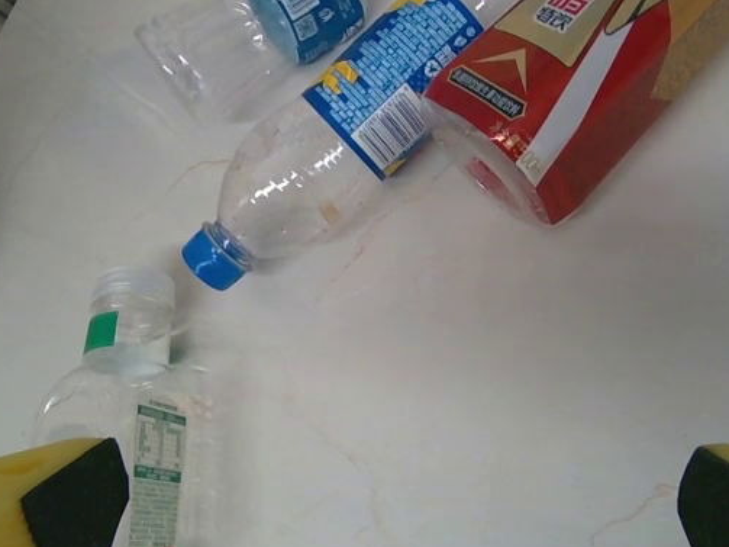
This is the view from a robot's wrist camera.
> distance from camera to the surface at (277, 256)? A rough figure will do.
From the lens, the surface at (277, 256) is about 29 centimetres away.
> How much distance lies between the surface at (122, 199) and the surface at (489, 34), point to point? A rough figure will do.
The Euclidean distance from the surface at (122, 199) to the surface at (489, 34) measures 29 centimetres.
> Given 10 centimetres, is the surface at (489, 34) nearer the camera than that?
No.
